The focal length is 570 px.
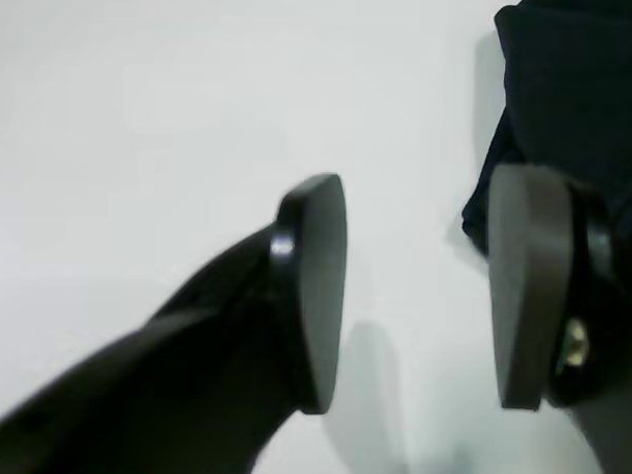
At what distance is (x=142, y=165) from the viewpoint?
22.6cm

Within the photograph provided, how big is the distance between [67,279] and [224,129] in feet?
0.252

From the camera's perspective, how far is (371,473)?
19.4cm

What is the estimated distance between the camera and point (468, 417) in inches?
7.94

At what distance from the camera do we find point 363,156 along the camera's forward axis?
0.767ft

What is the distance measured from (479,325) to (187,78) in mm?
151

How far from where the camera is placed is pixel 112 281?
0.693 ft

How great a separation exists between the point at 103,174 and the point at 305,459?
0.125m

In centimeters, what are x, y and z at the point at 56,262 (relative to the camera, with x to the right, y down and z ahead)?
(-8.5, 0.9, 21.3)

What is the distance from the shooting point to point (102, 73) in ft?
0.779

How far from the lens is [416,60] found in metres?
0.252

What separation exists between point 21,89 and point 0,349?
0.095 m

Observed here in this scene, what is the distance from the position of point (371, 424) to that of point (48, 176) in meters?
0.144

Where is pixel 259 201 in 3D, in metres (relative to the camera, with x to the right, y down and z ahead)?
(-0.020, -0.013, 0.224)

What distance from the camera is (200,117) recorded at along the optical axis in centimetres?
23.4

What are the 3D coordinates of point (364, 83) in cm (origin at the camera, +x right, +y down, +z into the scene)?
(2.2, -6.6, 24.6)

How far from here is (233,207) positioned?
22.3 centimetres

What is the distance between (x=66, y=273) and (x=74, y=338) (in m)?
0.023
